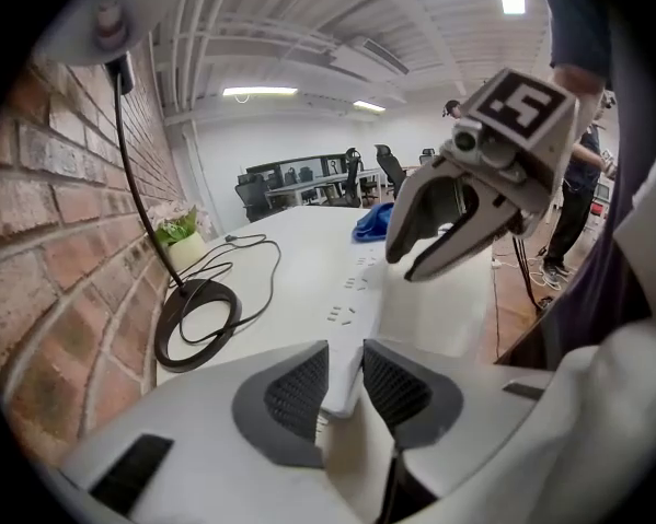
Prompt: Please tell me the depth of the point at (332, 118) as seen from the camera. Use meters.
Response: 3.916

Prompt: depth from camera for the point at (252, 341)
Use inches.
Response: 6.6

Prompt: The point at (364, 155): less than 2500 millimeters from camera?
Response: Nope.

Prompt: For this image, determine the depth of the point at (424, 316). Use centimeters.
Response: 14.9

